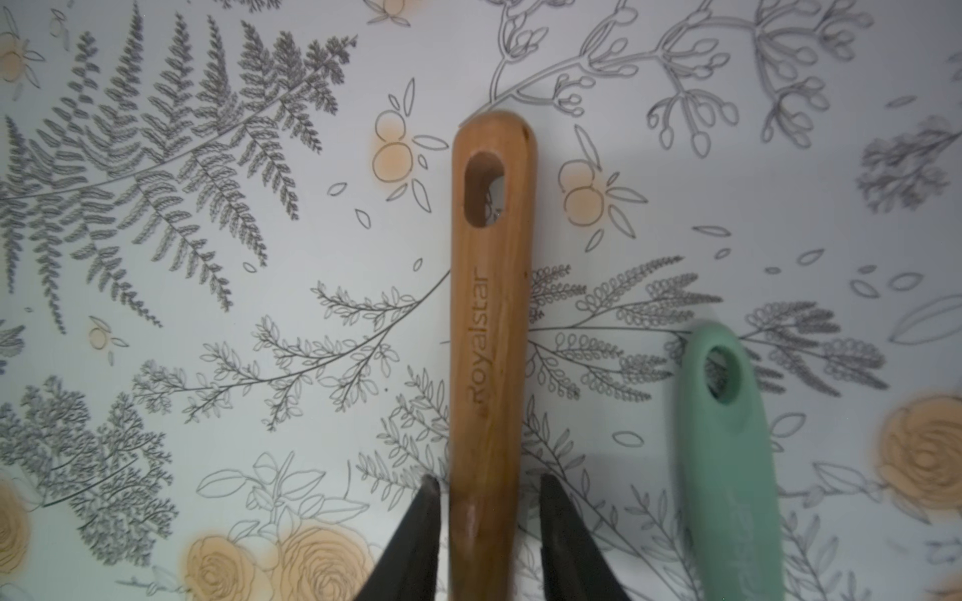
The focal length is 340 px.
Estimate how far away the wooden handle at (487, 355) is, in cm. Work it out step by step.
Actual size: about 1.9 cm
Edge pixels: (450, 355), (525, 356)
Size in pixels = sqrt((525 - 450)^2 + (356 - 355)^2) = 75 px
Depth = focal length * actual size / size in pixels = 340 * 1.9 / 75 = 8.6 cm
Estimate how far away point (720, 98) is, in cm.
8.8
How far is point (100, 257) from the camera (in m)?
0.120
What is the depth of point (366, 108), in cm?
10.3
